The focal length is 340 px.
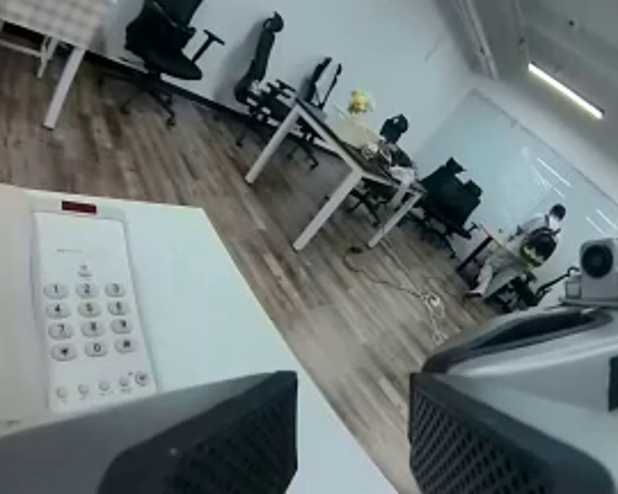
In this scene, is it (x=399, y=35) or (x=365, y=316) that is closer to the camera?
(x=365, y=316)

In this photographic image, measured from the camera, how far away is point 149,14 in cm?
203.5

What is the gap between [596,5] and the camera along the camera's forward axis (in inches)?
104.17

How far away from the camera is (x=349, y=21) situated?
3311mm

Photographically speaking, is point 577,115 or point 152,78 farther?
point 577,115

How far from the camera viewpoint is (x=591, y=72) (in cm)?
367.3

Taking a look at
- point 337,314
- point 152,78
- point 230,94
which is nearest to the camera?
point 337,314

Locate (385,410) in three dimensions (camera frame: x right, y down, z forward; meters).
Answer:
(0.370, 0.837, 1.653)

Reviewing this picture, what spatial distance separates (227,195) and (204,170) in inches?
10.33

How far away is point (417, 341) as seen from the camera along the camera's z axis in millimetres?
2394

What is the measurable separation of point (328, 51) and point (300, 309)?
118.46 inches

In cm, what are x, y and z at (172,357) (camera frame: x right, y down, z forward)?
(-15.4, 12.6, 37.9)

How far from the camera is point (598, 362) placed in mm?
82

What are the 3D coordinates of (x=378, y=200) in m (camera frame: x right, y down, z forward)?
(0.788, -0.531, 3.824)

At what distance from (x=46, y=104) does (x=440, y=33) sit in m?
4.831

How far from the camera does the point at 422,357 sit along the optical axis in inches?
88.91

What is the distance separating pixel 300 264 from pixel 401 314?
938mm

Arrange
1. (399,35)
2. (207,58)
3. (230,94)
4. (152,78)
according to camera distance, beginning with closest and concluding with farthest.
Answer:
1. (152,78)
2. (207,58)
3. (230,94)
4. (399,35)

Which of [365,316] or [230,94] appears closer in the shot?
[365,316]

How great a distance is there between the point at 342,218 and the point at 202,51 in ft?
6.334

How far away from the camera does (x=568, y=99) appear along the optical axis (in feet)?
14.194

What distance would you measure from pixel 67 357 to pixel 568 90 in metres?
5.409

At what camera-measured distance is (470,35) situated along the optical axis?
159.86 inches
